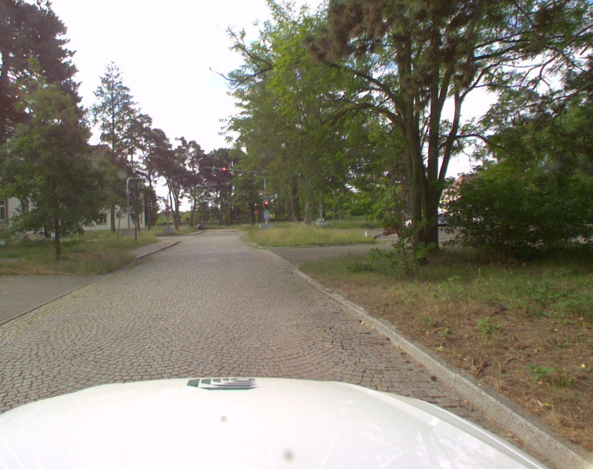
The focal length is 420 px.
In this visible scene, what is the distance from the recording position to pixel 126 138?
54.6 m

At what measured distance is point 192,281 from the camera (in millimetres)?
10727

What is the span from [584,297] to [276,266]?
32.1ft

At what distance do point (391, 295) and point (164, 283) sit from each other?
19.1ft

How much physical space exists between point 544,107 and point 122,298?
9787 millimetres

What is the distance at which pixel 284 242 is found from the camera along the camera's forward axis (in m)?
24.8

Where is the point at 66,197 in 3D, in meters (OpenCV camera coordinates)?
(-8.90, -1.41, 14.69)

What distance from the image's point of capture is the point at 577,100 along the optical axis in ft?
31.0

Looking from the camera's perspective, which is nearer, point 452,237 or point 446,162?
point 452,237

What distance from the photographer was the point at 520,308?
5.97 meters

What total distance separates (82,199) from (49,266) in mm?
2776

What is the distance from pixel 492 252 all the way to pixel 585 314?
6827mm

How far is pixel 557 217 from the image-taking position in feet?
34.4

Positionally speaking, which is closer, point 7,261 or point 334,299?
point 334,299

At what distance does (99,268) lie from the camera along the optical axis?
531 inches

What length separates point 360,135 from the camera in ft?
41.8

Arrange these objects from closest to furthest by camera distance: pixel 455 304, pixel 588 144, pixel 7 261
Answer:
1. pixel 455 304
2. pixel 588 144
3. pixel 7 261

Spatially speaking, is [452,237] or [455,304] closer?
[455,304]

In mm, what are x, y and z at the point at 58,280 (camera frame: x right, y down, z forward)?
(-7413, 1432, 11820)

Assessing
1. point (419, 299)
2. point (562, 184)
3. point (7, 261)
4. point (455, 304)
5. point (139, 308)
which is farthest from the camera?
point (7, 261)

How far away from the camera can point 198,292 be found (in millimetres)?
9020

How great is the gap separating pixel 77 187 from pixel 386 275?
485 inches

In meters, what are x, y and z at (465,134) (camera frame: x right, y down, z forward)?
(4.97, -3.04, 13.97)
